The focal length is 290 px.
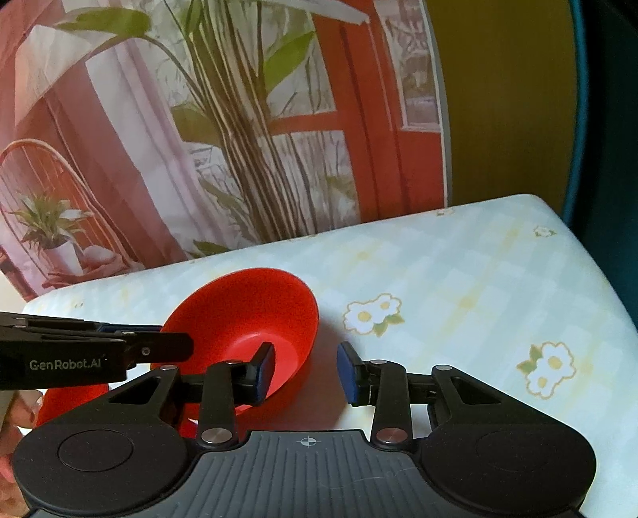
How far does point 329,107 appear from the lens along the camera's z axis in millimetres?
272

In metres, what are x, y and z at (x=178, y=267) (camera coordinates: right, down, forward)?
(-0.168, -0.013, 0.372)

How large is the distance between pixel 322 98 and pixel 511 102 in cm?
22.9

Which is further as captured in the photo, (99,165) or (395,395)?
(99,165)

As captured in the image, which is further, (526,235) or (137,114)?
(137,114)

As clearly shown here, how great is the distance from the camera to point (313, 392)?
0.189m

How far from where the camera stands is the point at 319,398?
185 millimetres

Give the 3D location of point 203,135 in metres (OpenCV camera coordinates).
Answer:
(-0.120, -0.169, 0.312)

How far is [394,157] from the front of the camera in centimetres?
29.8

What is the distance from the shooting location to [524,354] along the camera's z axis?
15.6 cm

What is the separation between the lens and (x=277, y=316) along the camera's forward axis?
204 mm

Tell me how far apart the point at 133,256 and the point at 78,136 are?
9.59 inches

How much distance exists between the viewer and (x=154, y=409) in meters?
0.062

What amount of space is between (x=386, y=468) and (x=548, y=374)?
0.561 feet

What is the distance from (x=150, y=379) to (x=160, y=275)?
0.325 m

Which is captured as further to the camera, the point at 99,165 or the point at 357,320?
the point at 99,165

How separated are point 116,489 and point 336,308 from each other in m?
0.212

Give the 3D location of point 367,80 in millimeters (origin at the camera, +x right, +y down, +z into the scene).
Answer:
(62, -197, 246)

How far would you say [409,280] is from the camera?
23.7 cm

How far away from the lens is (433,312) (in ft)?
0.677

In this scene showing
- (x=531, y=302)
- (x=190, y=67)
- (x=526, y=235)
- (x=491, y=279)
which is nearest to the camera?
(x=531, y=302)

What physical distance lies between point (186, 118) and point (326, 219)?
21.4cm

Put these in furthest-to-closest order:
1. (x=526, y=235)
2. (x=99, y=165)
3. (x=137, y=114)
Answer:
(x=99, y=165)
(x=137, y=114)
(x=526, y=235)
